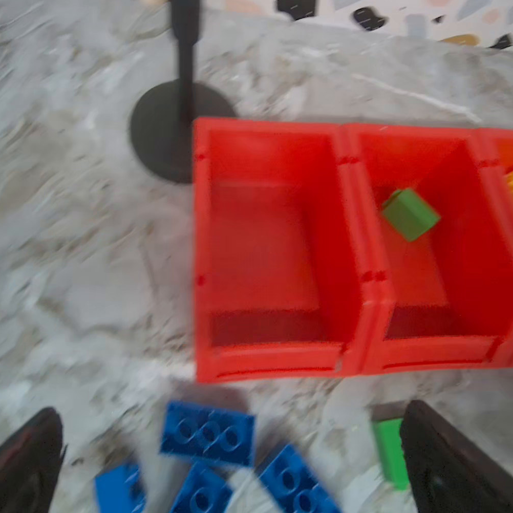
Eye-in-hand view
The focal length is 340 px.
<question>If crop_x is updated from the small green brick at (408,213)'s center x to the blue lego at (207,433)'s center x, does the crop move toward the left or right?</question>
<answer>left</answer>
<question>Setting something down next to the blue lego at (207,433) but not between the green lego at (385,429) and the blue lego at (207,433), which side of the blue lego at (207,433) should it go, left or right?</question>
<answer>left</answer>
